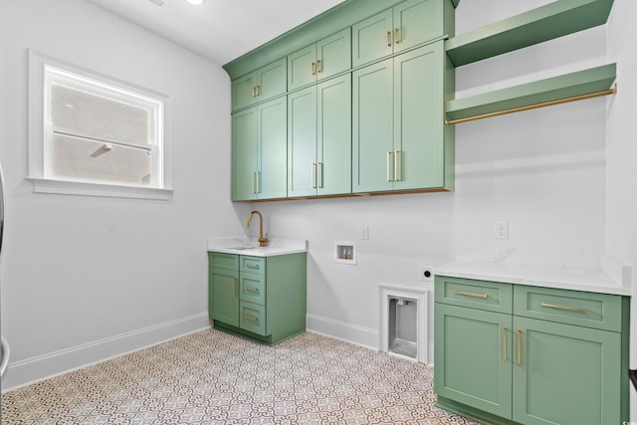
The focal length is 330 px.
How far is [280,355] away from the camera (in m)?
2.82

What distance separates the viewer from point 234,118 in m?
3.78

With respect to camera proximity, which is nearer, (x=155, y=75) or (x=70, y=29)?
(x=70, y=29)

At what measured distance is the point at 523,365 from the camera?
175 centimetres

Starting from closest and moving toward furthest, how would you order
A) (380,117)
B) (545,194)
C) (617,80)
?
(617,80) → (545,194) → (380,117)

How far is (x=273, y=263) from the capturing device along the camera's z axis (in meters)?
3.08

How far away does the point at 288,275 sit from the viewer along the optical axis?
3.25 meters

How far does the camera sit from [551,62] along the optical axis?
220 cm

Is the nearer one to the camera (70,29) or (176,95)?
(70,29)

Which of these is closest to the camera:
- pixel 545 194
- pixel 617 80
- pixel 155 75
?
pixel 617 80

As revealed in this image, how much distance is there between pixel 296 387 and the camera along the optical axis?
2.30 metres

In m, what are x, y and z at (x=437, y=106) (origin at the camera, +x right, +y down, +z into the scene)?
(0.84, -0.75, 2.35)

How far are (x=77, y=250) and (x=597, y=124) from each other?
3756mm

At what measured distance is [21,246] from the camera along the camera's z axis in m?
2.33

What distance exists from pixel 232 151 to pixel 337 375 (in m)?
2.59

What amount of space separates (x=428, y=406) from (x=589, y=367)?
909 mm

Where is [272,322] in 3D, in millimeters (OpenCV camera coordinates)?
(-425, 1015, 3049)

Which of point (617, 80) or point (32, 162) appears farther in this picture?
point (32, 162)

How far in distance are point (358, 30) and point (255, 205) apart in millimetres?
2182

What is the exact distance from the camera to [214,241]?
3.61 metres

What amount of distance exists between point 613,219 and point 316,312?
97.4 inches

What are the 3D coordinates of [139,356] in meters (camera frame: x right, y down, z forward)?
(-1.51, 1.22, 2.81)

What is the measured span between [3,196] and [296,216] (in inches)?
103
